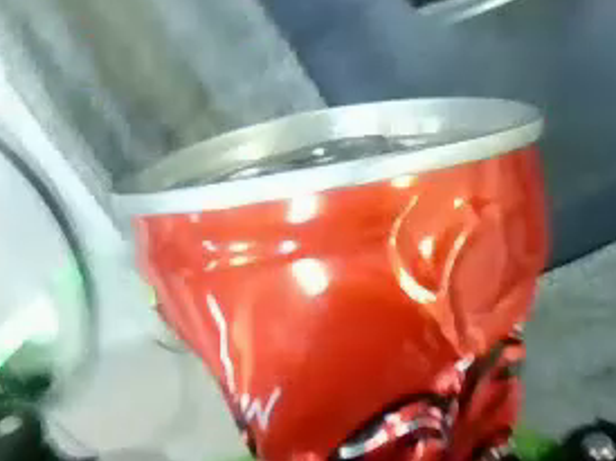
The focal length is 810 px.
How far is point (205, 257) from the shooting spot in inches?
4.00

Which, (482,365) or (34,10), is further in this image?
(34,10)

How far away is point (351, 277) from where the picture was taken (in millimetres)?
96

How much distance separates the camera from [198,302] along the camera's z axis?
10.4cm

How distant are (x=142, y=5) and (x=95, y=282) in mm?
284

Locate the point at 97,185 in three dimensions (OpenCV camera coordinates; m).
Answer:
(-0.050, -0.010, 0.189)

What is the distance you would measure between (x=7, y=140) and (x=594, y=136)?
346 mm

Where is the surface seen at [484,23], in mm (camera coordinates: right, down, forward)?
(50, -59, 223)

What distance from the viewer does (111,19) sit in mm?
215

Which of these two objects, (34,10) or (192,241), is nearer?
(192,241)

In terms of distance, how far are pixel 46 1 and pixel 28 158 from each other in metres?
0.289

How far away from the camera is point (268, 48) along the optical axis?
0.239 metres

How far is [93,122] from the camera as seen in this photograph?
7.51 inches

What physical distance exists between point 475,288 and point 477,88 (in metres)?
0.146

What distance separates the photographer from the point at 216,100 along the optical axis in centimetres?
24.4

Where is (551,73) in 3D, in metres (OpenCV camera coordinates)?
(0.071, -0.045, 0.225)

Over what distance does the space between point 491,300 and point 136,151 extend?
4.72 inches

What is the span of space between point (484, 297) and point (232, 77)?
0.159m

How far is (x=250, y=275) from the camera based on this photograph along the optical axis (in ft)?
0.325

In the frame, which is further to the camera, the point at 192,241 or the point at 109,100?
the point at 109,100

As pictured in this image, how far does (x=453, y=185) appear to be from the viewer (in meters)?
0.096
